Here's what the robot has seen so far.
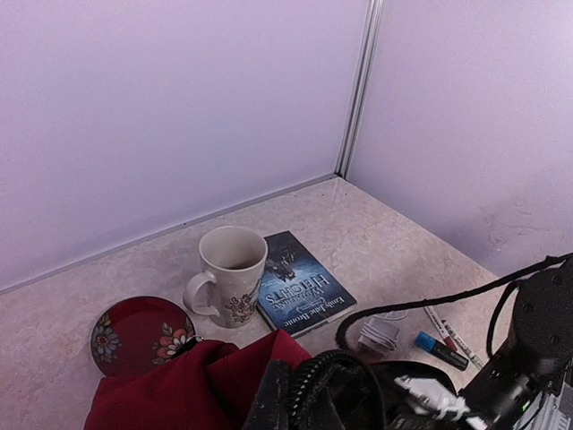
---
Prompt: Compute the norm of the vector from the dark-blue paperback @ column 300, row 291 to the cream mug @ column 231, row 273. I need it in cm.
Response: 17.6 centimeters

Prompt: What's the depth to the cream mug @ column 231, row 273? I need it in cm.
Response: 38.1 centimeters

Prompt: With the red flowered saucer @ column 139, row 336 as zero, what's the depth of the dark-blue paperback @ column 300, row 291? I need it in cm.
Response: 10.9 centimeters

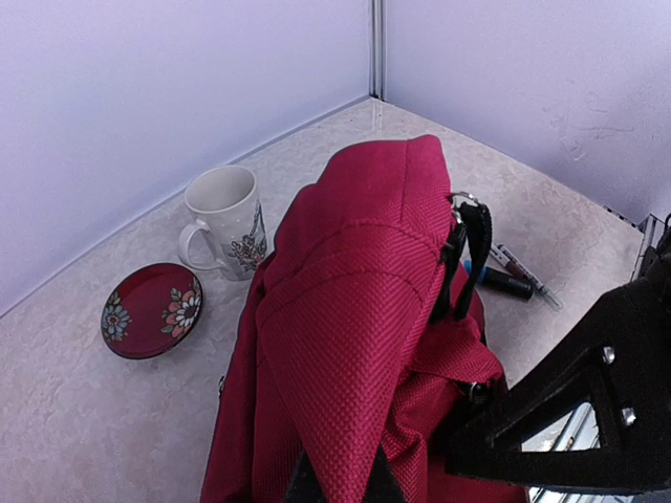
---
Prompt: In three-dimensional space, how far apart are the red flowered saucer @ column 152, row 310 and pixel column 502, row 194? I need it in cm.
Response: 59.6 centimeters

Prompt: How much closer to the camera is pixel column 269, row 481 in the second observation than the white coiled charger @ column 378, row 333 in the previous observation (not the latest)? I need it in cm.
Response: 36.4 centimeters

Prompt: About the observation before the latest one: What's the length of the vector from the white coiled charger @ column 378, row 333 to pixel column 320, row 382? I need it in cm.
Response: 40.8 centimeters

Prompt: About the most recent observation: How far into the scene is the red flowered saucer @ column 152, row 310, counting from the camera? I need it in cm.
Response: 46.7 centimeters

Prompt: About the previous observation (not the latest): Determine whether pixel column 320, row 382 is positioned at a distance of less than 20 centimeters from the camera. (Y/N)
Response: Y

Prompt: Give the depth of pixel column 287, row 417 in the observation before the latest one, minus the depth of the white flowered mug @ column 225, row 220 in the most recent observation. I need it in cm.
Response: -34.6 centimeters

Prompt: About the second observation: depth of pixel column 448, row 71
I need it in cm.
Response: 75.6 centimeters

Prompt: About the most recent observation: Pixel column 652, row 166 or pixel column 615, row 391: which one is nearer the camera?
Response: pixel column 615, row 391

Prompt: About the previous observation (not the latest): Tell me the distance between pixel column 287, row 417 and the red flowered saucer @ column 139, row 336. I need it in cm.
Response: 43.1 centimeters

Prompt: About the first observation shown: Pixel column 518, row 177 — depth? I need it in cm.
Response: 60.3 centimeters

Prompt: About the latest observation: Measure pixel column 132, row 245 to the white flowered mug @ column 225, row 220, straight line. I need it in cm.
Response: 27.0 centimeters

